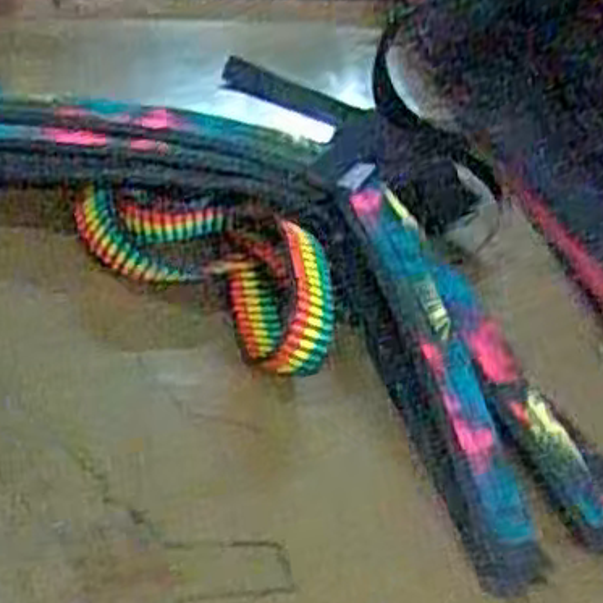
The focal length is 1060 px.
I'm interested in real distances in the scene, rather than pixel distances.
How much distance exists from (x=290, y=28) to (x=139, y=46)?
4.06 inches

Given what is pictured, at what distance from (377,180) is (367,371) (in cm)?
9.7

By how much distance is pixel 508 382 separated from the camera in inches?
18.47

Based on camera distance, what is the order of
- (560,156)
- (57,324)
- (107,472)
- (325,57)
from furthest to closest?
(325,57), (560,156), (57,324), (107,472)

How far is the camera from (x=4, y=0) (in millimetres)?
631

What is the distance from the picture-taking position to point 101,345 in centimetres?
45.5

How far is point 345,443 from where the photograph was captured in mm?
439

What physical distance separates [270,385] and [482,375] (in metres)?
0.092

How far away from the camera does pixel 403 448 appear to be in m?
0.438

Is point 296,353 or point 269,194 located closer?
point 296,353

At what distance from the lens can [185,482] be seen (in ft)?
1.365

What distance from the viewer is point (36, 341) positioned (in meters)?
0.454

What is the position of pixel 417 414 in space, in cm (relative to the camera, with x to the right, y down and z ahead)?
(4.8, 4.8, 44.8)

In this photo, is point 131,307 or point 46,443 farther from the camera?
point 131,307

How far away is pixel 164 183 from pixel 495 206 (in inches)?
6.88

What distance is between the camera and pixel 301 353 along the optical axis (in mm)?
442

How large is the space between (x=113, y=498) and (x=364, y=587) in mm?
102

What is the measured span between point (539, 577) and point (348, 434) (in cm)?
9.3

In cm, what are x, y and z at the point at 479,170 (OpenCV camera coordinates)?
(9.1, -6.7, 56.7)

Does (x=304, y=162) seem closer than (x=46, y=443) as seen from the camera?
No

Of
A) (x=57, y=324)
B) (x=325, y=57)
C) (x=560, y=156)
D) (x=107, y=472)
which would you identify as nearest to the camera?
(x=107, y=472)

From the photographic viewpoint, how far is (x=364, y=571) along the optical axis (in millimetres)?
400

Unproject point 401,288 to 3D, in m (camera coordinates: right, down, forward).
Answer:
(0.044, -0.005, 0.476)
